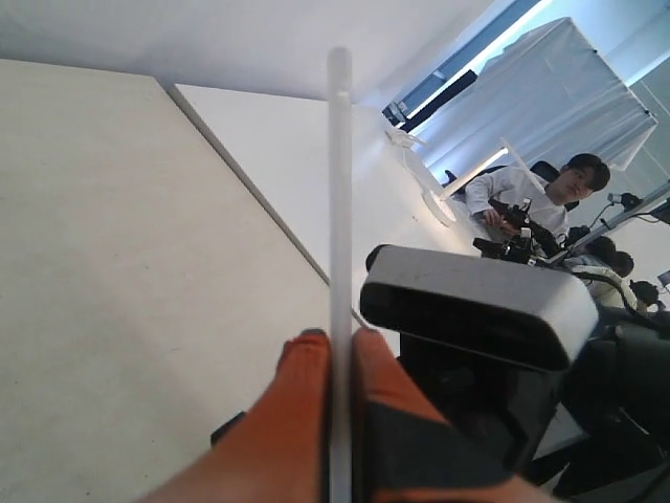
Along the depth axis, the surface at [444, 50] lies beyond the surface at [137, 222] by 38.5 inches.
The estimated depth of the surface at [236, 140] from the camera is 31.8 inches.
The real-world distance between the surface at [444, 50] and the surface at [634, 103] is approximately 38.1 inches.
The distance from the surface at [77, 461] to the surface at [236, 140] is 21.1 inches.
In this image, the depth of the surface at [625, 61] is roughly 120.2 inches.
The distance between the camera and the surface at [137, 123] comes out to 26.4 inches.
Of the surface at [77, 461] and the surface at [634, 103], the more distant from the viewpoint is the surface at [634, 103].
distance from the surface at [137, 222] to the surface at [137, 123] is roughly 7.1 inches
